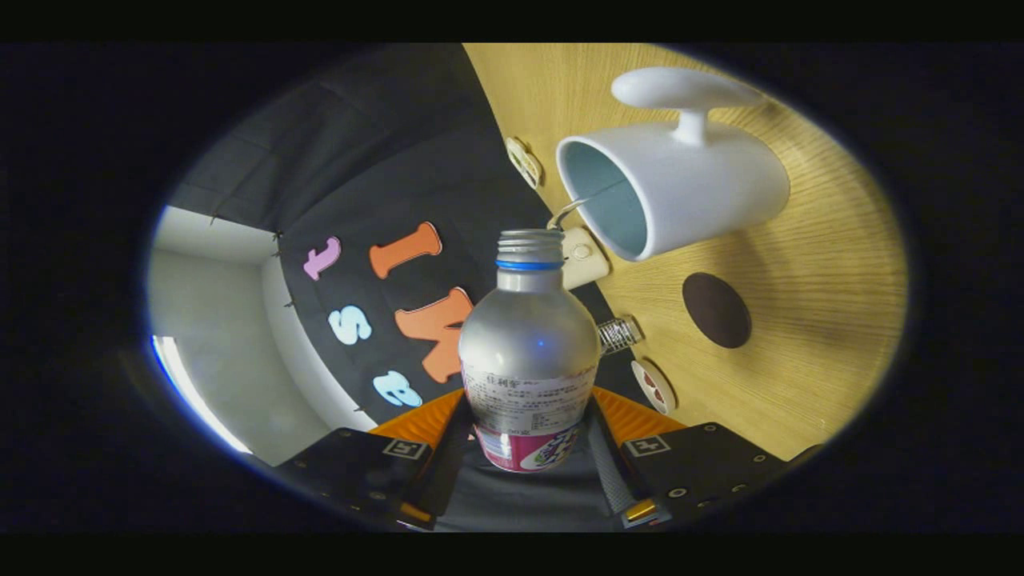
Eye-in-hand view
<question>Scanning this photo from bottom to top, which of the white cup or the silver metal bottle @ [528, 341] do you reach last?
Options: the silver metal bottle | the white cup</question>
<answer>the white cup</answer>
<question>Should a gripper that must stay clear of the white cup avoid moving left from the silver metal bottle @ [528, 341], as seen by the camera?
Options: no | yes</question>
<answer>no</answer>
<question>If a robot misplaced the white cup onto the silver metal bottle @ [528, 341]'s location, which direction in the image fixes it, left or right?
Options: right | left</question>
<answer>right</answer>
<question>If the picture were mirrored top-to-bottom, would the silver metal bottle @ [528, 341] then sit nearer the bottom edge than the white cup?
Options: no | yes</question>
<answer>no</answer>
